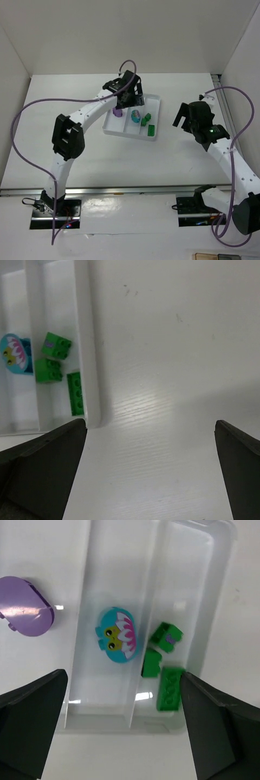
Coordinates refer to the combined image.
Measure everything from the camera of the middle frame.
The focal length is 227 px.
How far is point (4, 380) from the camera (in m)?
0.36
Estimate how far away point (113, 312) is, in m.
0.33
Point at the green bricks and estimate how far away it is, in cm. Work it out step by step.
Pixel: (49, 369)
Edges: (36, 371), (60, 369)
Apparent size = sqrt((60 - 36)**2 + (371 - 369)**2) = 24 px
Real size ~ 3.5 cm
Depth = focal length * real size / apparent size = 227 * 3.5 / 24 = 33.1 cm
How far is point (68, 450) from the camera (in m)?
0.12
